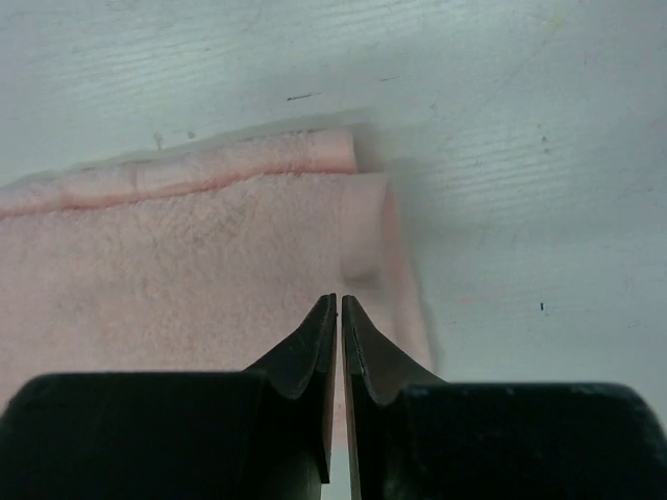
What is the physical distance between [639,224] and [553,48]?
0.266 feet

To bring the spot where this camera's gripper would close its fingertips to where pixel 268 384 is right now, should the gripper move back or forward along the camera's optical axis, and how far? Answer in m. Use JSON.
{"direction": "back", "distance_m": 0.113}

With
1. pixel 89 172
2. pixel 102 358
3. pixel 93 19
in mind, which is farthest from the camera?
pixel 102 358

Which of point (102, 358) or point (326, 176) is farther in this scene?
point (102, 358)

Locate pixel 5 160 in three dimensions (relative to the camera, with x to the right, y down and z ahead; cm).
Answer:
(-15.0, -4.3, 18.1)

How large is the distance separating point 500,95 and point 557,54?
0.022m

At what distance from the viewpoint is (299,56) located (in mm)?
152

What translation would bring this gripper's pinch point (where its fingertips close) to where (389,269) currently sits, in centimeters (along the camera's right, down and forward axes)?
(2.2, -1.2, 3.0)

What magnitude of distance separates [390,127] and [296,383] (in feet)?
0.385

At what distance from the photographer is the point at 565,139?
0.156 metres

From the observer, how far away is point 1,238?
0.615 feet

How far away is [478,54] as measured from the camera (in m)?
0.146

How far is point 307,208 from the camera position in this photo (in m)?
0.170

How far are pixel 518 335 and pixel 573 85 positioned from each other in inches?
4.41

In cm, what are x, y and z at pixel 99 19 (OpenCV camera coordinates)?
(-9.1, -8.9, 15.2)

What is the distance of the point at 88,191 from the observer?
17.9 centimetres

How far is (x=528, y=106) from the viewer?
0.152m

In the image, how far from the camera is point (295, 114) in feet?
0.529

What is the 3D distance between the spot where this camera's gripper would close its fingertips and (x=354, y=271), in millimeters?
31

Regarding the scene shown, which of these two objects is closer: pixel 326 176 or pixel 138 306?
pixel 326 176

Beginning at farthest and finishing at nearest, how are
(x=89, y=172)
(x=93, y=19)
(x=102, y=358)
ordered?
1. (x=102, y=358)
2. (x=89, y=172)
3. (x=93, y=19)

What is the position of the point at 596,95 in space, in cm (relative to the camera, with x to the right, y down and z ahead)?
(9.3, -5.9, 14.8)

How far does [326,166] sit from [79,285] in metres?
0.134

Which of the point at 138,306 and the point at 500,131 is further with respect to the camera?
the point at 138,306

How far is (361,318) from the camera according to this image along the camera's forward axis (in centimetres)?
11.8

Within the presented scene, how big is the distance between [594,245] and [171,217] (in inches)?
7.19

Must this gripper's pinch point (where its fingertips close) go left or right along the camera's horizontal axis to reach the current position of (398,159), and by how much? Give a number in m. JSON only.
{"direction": "right", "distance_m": 0.024}
